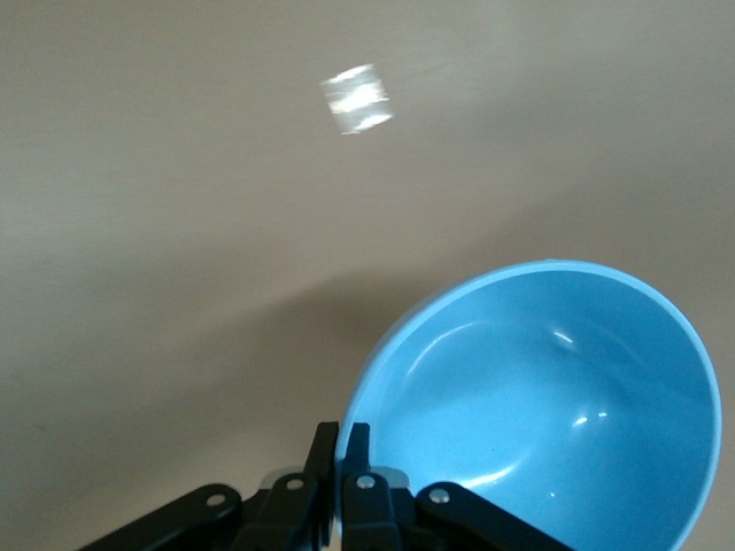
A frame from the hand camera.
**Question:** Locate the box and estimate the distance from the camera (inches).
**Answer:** I can't see the box here.

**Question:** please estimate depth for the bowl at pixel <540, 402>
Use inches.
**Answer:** 7.1 inches

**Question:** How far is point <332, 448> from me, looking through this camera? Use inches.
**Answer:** 5.7 inches

